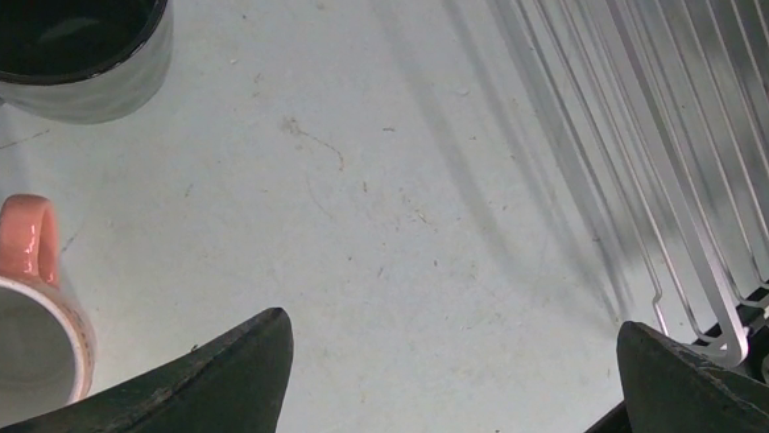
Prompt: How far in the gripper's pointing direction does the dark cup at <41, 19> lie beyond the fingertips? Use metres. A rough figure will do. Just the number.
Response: 0.17

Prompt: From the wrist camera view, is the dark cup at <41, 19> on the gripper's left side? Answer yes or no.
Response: yes

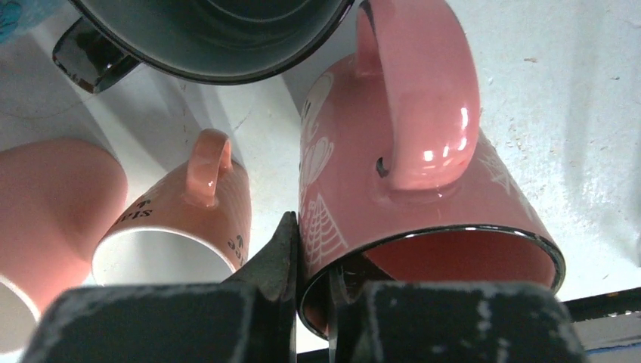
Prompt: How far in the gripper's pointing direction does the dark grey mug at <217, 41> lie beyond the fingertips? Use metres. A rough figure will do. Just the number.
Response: 0.04

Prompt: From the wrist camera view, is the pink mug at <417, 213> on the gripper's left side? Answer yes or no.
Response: no

